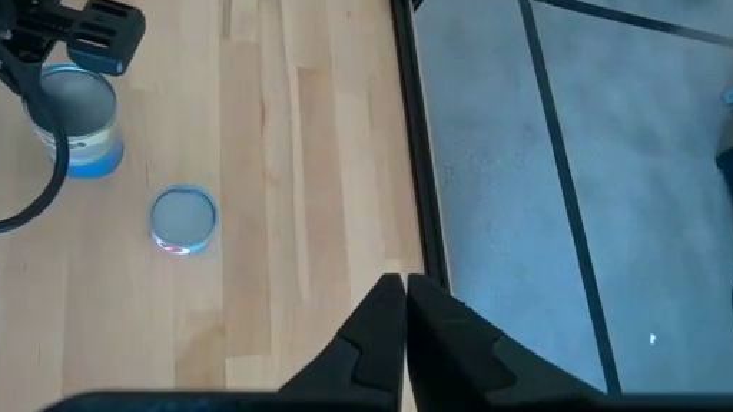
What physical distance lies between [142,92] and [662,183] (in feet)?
7.846

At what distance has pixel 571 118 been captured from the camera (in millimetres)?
2106

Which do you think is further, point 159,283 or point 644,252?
point 644,252

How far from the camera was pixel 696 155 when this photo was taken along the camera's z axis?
2422 mm

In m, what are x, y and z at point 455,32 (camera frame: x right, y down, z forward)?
(0.368, -0.719, 1.959)

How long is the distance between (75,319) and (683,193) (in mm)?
2604

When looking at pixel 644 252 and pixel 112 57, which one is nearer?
pixel 112 57

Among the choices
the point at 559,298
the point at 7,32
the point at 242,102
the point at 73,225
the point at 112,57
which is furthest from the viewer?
the point at 559,298

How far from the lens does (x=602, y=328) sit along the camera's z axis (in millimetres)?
1825

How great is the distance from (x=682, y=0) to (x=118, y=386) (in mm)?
3457

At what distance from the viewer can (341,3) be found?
0.644m

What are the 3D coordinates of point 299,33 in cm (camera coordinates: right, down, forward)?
(-8.6, -22.2, 60.2)

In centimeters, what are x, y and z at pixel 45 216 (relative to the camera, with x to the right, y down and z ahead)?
(-30.3, 1.0, 42.4)

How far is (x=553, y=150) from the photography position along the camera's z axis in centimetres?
199.6

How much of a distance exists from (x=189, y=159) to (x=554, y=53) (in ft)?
6.880

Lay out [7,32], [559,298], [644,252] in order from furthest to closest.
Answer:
1. [644,252]
2. [559,298]
3. [7,32]

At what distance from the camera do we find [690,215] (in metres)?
2.261

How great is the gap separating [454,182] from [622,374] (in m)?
0.996

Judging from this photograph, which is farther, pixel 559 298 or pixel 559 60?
pixel 559 60

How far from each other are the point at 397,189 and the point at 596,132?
187.5 centimetres

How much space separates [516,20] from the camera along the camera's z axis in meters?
2.139

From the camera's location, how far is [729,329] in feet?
7.004

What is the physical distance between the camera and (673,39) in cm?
265.3
